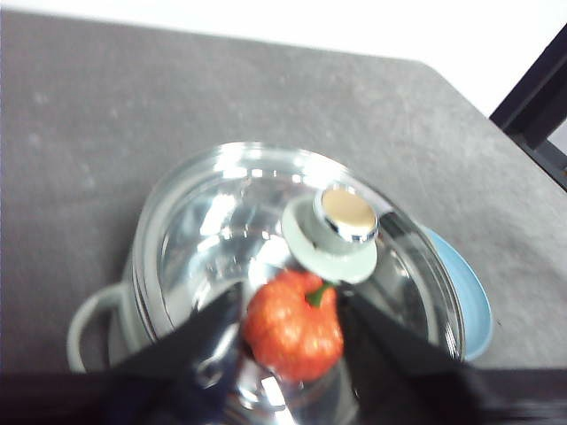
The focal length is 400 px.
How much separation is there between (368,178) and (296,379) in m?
0.41

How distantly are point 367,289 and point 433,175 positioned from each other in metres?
0.43

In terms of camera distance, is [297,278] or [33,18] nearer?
[297,278]

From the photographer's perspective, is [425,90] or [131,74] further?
[425,90]

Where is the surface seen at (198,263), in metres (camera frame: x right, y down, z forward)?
(-0.079, 0.043, 0.344)

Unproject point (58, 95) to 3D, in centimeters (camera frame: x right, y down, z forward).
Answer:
(-29.0, -14.8, 50.8)

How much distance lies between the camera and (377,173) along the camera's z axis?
0.67 metres

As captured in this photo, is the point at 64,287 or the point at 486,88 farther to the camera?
the point at 486,88

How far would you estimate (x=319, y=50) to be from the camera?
923 millimetres

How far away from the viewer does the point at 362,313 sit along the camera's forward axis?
0.10 m

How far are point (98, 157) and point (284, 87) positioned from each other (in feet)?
1.27

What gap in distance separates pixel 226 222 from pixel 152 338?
15.9 centimetres

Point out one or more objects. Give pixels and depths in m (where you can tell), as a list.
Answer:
- dark frame post (536,98)
- orange pumpkin (294,328): 0.289 m

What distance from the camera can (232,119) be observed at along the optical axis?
61.3cm

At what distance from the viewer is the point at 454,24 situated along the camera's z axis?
1.06 m

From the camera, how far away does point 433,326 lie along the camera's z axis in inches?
12.21

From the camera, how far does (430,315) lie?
31.7 centimetres

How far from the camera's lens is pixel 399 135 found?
788 mm
